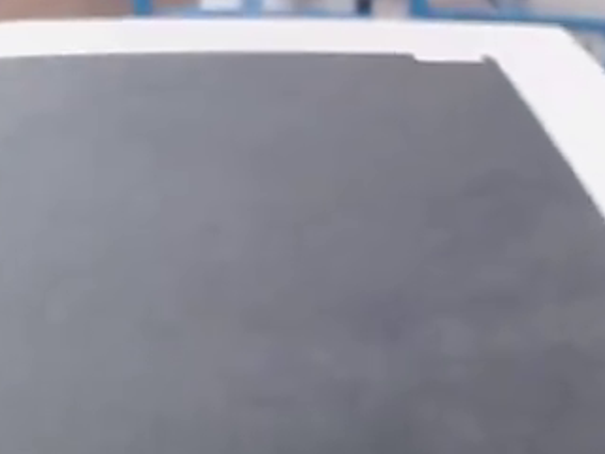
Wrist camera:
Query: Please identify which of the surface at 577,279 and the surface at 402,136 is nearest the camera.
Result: the surface at 577,279
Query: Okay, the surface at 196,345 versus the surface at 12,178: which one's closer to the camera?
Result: The surface at 196,345.
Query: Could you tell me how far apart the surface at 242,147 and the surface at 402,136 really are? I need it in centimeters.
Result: Close to 12.4 cm.
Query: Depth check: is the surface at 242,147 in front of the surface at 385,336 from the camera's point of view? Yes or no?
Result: no
